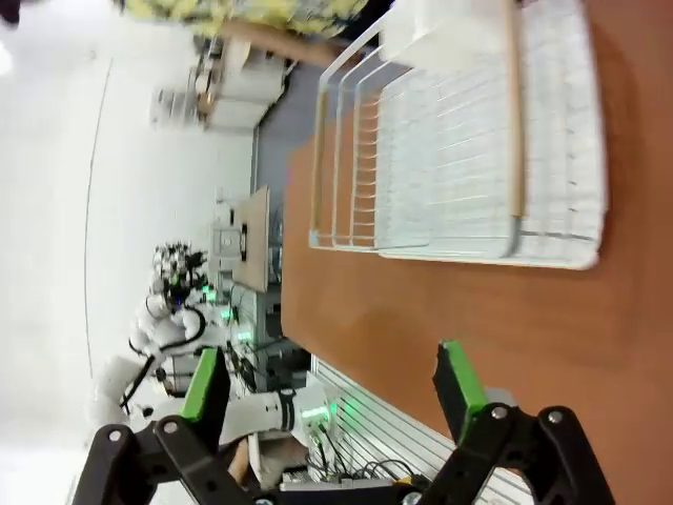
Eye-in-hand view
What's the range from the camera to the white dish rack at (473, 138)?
About 475 millimetres from the camera.
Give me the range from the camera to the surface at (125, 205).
Roughly 3558 millimetres from the viewpoint.
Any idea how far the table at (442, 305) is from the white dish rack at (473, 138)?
~240 millimetres
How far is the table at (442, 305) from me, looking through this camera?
It's roughly 535 millimetres from the lens.
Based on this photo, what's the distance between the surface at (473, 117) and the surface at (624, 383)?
Just about 380 millimetres.
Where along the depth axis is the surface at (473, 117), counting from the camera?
Its depth is about 474 millimetres.
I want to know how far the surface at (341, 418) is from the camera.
Roughly 1025 millimetres from the viewpoint.
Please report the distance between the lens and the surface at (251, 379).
The surface at (251, 379) sits about 2338 millimetres away.
